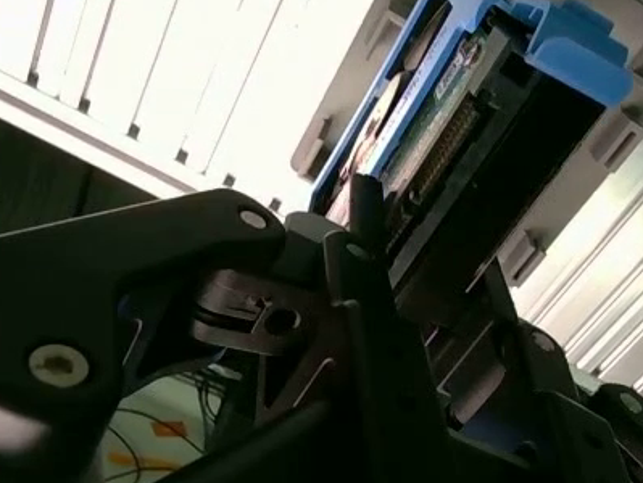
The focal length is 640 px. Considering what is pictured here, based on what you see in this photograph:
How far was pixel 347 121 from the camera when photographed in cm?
46.5

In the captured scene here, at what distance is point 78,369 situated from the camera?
7.2 centimetres

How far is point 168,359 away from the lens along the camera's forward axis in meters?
0.104

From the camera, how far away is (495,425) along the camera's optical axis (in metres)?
0.113

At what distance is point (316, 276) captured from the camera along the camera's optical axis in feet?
0.380

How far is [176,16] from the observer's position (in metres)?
0.456

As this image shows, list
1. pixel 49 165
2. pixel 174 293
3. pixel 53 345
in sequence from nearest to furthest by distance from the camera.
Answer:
pixel 53 345, pixel 174 293, pixel 49 165

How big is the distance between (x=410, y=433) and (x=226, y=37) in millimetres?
420

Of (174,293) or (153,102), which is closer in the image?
(174,293)

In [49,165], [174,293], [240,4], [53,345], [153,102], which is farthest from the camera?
[49,165]

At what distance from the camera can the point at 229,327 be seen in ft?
0.355

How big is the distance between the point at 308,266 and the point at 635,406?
2.69 inches

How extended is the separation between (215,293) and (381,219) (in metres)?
0.044

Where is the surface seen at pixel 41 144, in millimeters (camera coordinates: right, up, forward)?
(-595, 205, 1410)

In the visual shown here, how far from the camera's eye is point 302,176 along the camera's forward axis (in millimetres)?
488

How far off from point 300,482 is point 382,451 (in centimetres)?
1.0

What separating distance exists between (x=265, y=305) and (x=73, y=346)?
0.126 feet

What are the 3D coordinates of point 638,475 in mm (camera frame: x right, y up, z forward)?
(56, -41, 106)

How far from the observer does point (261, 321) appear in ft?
0.358

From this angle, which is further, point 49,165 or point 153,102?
point 49,165

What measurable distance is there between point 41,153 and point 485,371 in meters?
1.458

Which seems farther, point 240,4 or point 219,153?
point 219,153

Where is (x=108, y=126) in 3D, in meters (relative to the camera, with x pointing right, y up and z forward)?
(-0.160, 0.086, 0.500)
